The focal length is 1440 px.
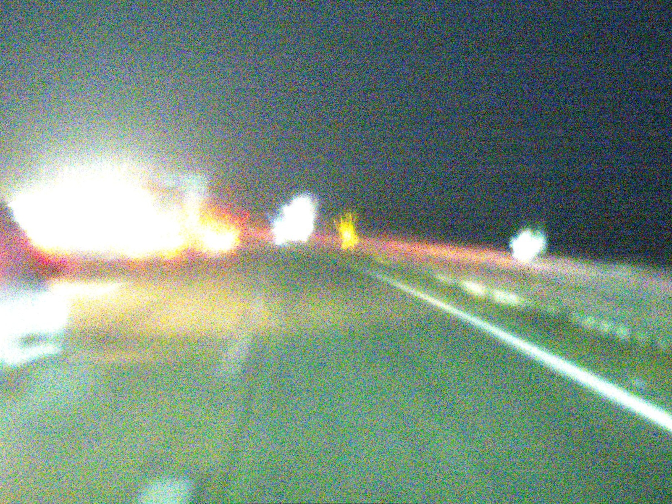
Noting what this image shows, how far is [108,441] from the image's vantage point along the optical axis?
32.9 feet

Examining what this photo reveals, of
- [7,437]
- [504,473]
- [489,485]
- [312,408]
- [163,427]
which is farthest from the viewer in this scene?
[312,408]

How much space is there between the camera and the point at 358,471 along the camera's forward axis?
29.2ft

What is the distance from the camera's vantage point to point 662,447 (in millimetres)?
10151

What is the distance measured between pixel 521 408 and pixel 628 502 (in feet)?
14.3

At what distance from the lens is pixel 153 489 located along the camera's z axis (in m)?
8.22

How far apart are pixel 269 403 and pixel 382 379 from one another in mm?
2321

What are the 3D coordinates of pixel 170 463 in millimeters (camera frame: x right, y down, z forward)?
(-1036, 1318, 8998)

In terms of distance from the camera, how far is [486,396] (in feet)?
42.1

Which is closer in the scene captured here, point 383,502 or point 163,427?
point 383,502

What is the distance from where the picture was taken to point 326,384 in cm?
1361

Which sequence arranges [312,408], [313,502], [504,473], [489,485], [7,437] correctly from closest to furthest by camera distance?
[313,502], [489,485], [504,473], [7,437], [312,408]

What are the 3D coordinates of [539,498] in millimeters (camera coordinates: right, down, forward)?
(1141, 1374, 8099)

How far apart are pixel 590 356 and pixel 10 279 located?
25.1ft

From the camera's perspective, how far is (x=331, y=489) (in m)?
8.34

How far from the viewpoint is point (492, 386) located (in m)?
14.1

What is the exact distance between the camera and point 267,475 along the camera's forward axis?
8840 millimetres

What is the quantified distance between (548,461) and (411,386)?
440cm

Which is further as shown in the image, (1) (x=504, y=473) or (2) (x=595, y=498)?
(1) (x=504, y=473)

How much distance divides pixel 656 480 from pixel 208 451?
2923mm

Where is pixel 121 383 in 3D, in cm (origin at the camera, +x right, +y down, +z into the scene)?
(-202, 123, 1356)

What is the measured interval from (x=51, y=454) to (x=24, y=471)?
566 mm

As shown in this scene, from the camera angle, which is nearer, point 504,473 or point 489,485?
point 489,485
